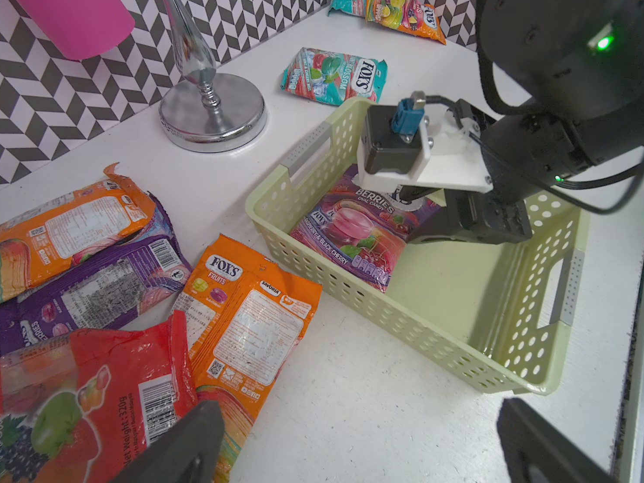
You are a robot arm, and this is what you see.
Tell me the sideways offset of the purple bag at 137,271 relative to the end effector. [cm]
20.7 centimetres left
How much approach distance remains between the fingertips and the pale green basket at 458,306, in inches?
7.4 inches
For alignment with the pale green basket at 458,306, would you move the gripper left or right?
right
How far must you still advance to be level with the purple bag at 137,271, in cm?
18.3 centimetres
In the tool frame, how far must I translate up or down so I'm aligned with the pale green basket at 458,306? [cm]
11.3 centimetres down
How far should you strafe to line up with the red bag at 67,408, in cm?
19.8 centimetres left
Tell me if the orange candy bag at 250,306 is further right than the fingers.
no
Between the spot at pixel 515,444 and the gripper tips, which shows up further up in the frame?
the gripper tips
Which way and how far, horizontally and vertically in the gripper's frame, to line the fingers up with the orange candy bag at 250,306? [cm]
8.9 centimetres left, then 9.1 centimetres down
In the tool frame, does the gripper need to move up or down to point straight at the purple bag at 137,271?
down
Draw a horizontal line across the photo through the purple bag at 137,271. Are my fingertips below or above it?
below
